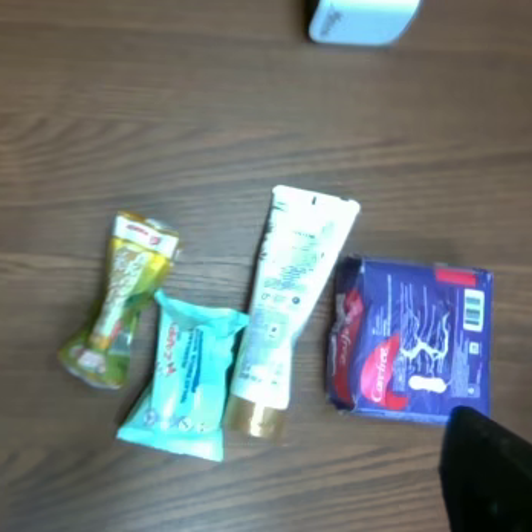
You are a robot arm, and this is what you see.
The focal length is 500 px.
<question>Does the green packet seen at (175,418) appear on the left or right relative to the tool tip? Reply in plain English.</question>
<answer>The answer is left.</answer>
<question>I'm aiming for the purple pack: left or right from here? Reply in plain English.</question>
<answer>Right, as far as I can tell.</answer>
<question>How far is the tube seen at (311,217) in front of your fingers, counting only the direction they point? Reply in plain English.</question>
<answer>Roughly 33.4 cm.</answer>
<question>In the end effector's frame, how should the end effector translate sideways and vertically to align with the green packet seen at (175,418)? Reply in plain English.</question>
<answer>Move the gripper 2.4 cm to the left and 21.1 cm down.</answer>
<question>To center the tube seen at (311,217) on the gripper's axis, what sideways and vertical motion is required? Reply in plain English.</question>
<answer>To line the gripper up with the tube seen at (311,217) in its own frame, it should move 9.2 cm to the right and 8.6 cm down.</answer>
